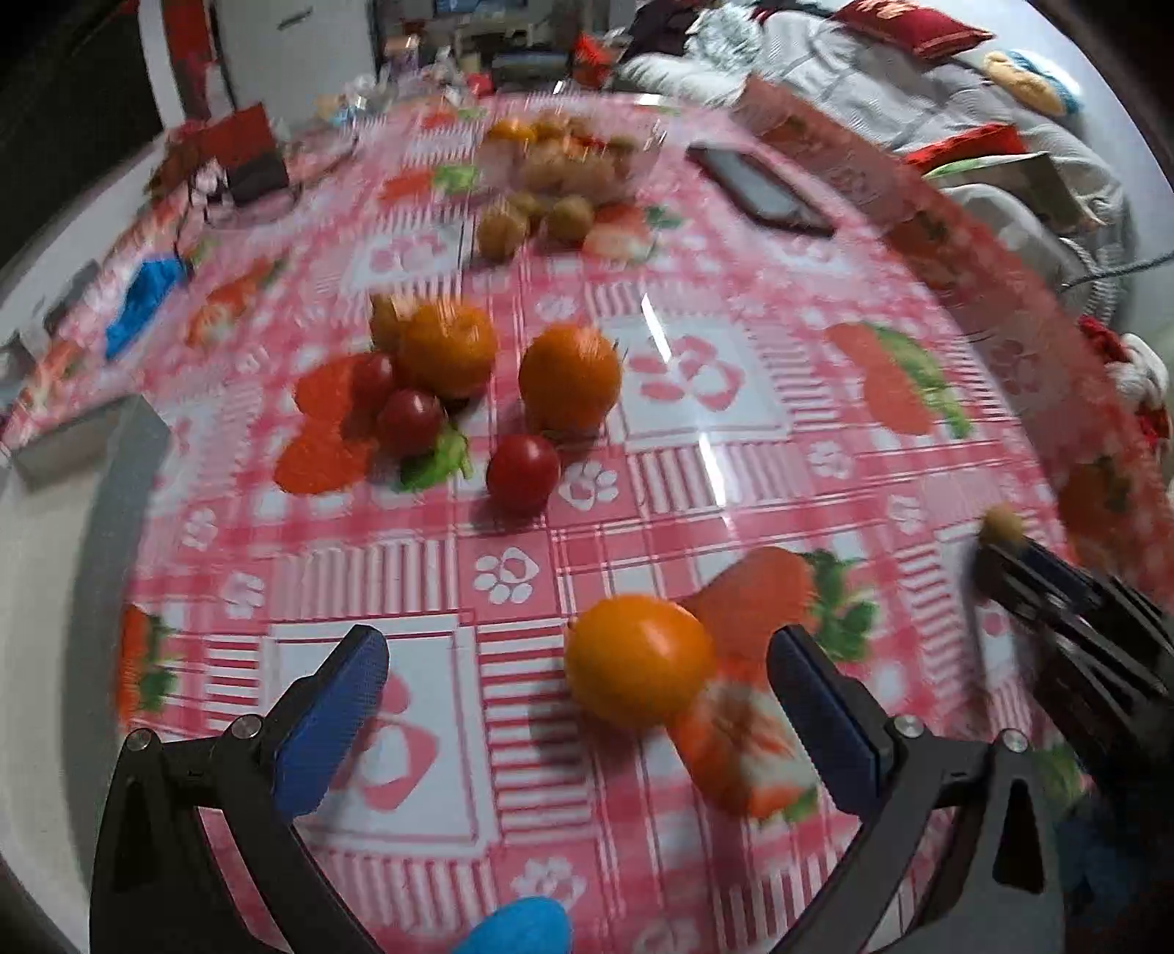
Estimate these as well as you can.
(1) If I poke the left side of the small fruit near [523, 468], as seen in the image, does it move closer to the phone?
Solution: Yes
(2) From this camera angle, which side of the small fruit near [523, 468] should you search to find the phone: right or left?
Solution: Right
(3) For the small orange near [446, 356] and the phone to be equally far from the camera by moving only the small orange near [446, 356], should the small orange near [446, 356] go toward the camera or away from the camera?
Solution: Away from the camera
